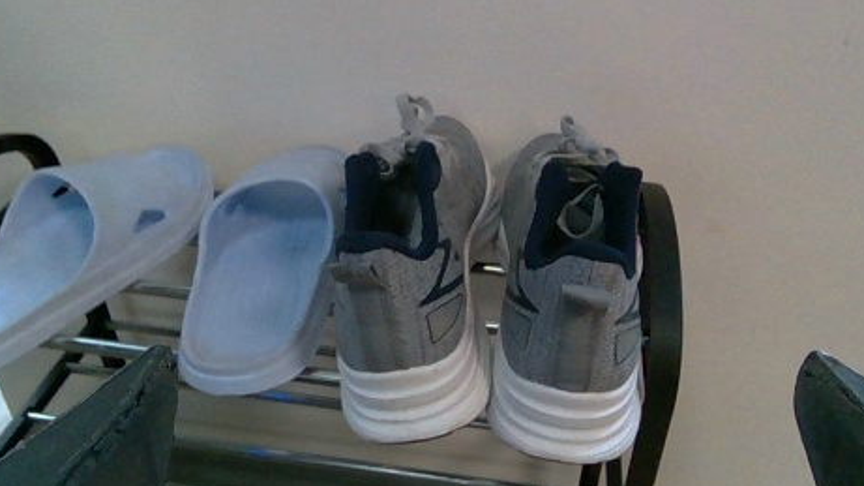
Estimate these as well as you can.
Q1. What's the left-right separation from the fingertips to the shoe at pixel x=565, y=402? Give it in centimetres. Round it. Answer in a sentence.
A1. The horizontal offset in the image from the tool tip to the shoe at pixel x=565, y=402 is 6 centimeters right.

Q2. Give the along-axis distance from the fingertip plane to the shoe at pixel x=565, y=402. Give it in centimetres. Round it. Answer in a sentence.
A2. In the pointing direction, the distance still to close between the jaws and the shoe at pixel x=565, y=402 is 21 centimeters.

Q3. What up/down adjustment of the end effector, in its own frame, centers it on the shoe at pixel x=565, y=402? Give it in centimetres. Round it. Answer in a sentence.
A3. The tool-frame vertical offset from the gripper line to the shoe at pixel x=565, y=402 comes out to 21 centimeters down.

